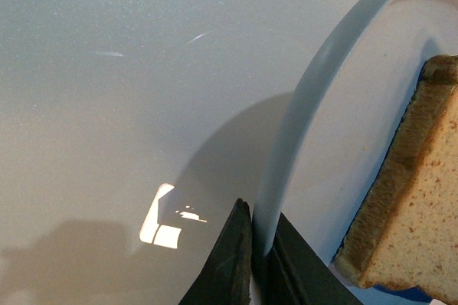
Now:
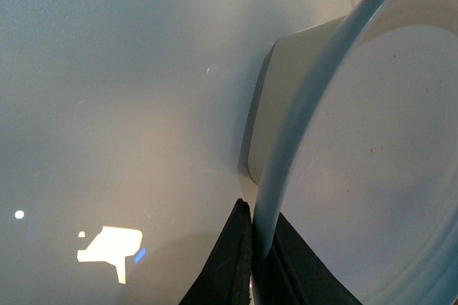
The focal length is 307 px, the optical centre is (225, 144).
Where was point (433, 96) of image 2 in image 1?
out of view
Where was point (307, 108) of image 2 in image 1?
moved
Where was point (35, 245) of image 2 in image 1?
hidden
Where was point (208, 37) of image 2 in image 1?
out of view
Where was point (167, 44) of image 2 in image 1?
hidden
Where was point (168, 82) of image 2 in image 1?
hidden
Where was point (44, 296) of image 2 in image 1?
out of view
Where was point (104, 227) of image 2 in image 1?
hidden
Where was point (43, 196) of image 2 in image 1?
hidden
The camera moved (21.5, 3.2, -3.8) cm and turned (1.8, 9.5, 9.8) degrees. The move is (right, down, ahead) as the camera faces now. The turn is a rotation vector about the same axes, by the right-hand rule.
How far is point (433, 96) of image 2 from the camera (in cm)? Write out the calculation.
Match in image 1: out of view, so can't triangulate
Estimated depth ≈ 15.0 cm
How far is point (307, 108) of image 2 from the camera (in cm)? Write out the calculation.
Match in image 1: it moved, so can't triangulate
Estimated depth ≈ 8.0 cm
